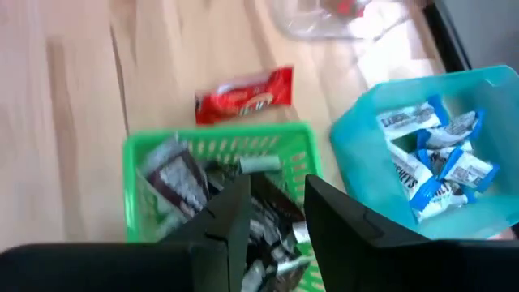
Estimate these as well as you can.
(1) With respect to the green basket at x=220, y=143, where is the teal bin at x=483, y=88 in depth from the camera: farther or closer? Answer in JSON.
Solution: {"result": "farther"}
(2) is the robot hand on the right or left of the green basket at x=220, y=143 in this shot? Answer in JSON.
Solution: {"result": "right"}
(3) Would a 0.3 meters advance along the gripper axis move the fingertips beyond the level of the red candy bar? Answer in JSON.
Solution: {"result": true}
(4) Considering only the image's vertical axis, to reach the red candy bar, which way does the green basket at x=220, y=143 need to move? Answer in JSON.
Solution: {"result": "up"}
